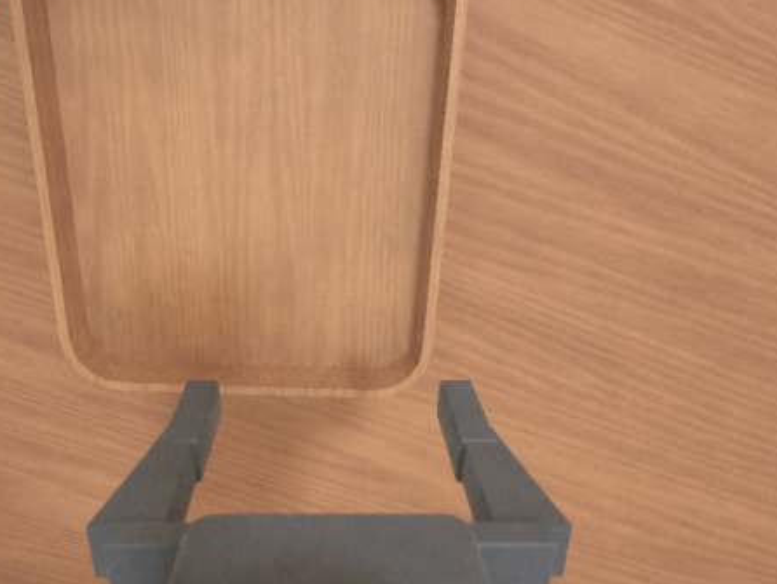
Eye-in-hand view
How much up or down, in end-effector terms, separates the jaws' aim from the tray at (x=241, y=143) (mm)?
About 61 mm up.
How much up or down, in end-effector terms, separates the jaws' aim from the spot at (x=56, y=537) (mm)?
About 203 mm down.
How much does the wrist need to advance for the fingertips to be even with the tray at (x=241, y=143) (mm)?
Something like 119 mm.
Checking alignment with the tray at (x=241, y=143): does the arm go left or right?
For the tray at (x=241, y=143), it's left.
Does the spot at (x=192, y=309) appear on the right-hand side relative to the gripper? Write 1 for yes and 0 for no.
0
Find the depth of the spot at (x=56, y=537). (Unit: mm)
346 mm.
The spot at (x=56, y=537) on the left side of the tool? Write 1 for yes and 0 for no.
1
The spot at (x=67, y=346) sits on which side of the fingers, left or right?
The answer is left.
